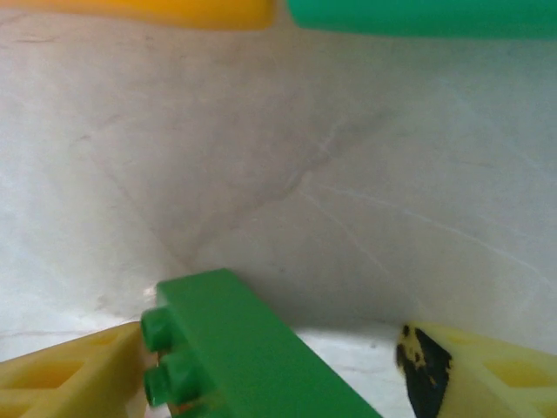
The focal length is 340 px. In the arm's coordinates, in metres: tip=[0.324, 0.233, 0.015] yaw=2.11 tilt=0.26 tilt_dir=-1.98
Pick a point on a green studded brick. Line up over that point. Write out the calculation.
Green studded brick: pixel (252, 348)
Where the gripper would land: (281, 334)
Offset right in the picture ≈ -0.002 m
Offset up in the picture ≈ 0.015 m (measured in the arm's xy plane; from this camera angle, the point appears below the landing spot)
Picture right, in the arm's axes = (cos(yaw), sin(yaw)) = (cos(2.11), sin(2.11)) = (-0.513, 0.858)
Picture up, in the arm's axes = (-sin(yaw), cos(yaw)) = (-0.858, -0.513)
Move = offset right × picture right + offset up × picture up = -0.002 × (-0.513, 0.858) + 0.015 × (-0.858, -0.513) = (-0.012, -0.009) m
Target = tip + move = (0.324, 0.233) + (-0.012, -0.009) = (0.312, 0.224) m
Length of the move = √((-0.012)² + (-0.009)²) = 0.015 m
Lined up before moving (within 0.02 m)? 0.015 < 0.02, so yes
